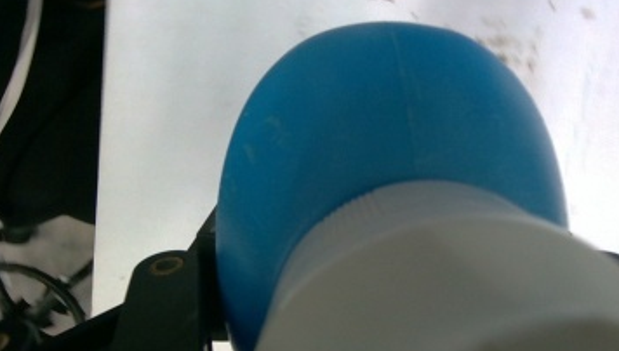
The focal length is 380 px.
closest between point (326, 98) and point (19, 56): Point (326, 98)
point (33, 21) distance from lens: 32.6 centimetres
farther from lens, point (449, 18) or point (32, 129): Point (32, 129)
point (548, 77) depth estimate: 22.8 centimetres
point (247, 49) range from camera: 23.2 centimetres
